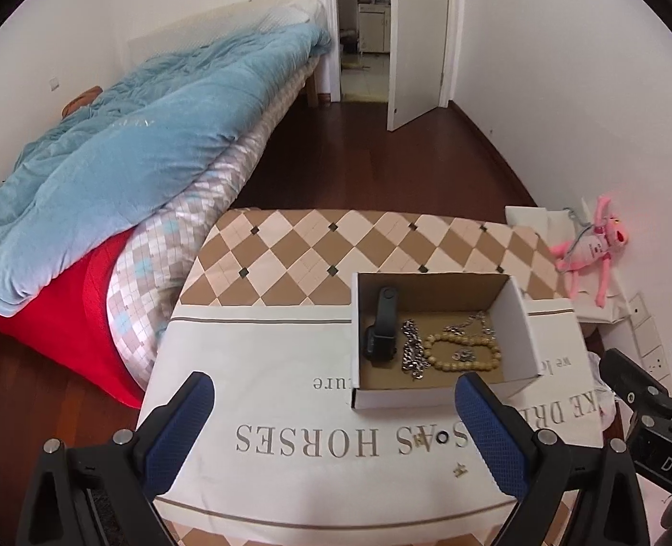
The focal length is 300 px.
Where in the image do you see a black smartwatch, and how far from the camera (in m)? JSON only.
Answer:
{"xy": [382, 330], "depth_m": 0.278}

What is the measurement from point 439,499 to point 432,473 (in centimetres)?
3.0

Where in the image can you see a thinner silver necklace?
[476, 323]

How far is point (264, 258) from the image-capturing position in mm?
407

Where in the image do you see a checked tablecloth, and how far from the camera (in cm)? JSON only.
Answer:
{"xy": [310, 246], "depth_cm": 41.8}

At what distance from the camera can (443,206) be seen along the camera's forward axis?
3.915ft

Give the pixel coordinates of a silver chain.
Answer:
(413, 351)

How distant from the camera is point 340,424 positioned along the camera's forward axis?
26.4cm

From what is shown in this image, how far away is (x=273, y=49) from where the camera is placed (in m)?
0.863

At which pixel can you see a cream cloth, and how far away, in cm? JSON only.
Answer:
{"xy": [282, 394], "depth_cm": 28.6}

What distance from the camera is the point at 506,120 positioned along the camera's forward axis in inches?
48.48

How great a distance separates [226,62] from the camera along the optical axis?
1.086m

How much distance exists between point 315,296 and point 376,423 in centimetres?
17.0

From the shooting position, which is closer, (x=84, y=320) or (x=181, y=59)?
(x=84, y=320)

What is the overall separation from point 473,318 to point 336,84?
2.218 meters

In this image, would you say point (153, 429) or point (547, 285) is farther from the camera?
point (547, 285)

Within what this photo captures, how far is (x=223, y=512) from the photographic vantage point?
0.201 metres

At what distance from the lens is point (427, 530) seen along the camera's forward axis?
0.616ft

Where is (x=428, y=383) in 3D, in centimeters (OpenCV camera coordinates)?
(9.9, 11.6, 28.7)

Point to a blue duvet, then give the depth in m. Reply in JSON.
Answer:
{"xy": [128, 164], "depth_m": 0.363}

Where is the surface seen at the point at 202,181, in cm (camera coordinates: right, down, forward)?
(-26.6, -18.6, 53.1)

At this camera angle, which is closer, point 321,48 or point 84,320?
point 84,320

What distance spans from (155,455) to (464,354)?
12.43 inches
